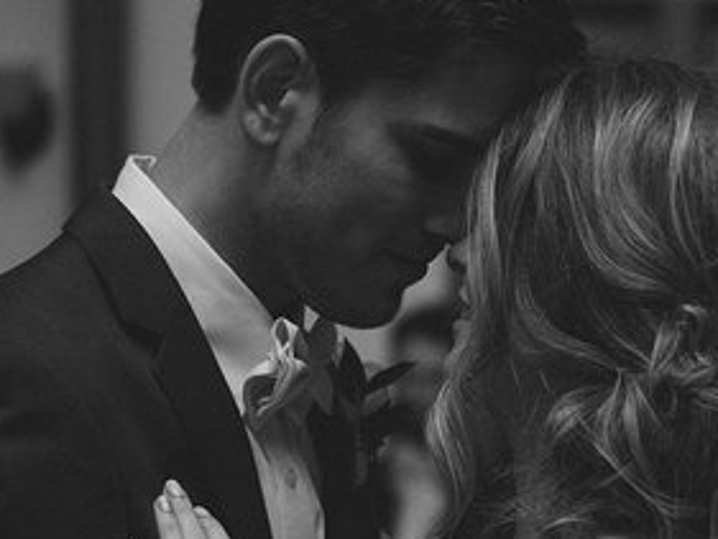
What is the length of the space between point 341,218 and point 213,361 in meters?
0.18

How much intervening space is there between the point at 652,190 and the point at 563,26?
25 centimetres

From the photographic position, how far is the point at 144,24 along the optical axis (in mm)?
5276

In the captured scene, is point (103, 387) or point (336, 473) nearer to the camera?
point (103, 387)

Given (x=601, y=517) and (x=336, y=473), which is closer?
(x=601, y=517)

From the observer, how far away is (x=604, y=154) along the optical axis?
1651mm

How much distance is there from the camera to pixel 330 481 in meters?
1.93

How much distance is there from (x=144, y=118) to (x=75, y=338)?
3685 mm

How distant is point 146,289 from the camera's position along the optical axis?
172 centimetres

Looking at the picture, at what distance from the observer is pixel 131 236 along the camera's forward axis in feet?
5.77

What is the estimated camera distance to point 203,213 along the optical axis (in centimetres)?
184

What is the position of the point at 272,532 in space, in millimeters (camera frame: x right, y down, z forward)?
(-75, 226, 1782)

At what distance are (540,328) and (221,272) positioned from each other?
1.02 feet

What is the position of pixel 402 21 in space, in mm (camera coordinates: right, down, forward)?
(37, -208, 1753)

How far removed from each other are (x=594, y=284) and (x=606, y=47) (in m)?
0.26

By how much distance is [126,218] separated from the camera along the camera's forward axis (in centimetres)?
178

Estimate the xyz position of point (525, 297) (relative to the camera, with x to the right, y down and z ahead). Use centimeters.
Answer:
(14, 2, 169)

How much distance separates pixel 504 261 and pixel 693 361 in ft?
0.58

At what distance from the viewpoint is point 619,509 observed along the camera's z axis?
1.64m

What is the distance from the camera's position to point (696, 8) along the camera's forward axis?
16.2 ft
